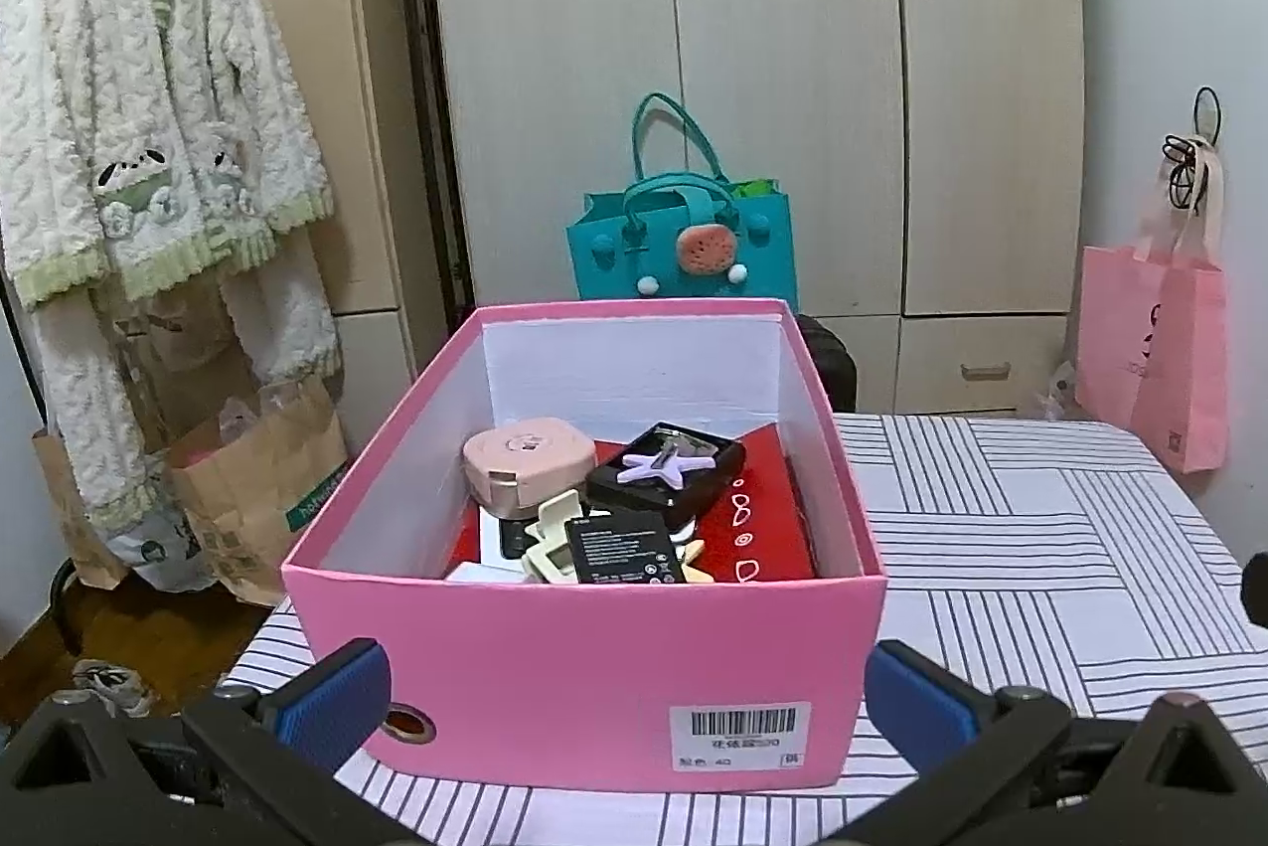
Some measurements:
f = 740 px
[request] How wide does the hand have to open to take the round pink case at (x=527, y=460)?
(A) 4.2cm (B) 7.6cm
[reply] B
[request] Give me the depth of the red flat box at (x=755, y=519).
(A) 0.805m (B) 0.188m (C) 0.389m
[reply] C
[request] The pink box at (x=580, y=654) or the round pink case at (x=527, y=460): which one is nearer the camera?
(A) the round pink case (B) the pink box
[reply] B
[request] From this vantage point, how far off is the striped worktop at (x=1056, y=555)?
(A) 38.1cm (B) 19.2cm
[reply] A
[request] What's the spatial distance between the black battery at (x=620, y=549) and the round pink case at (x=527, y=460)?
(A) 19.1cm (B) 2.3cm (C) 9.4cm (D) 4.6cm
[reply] C
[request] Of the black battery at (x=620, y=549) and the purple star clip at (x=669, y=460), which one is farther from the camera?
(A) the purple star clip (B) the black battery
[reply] A
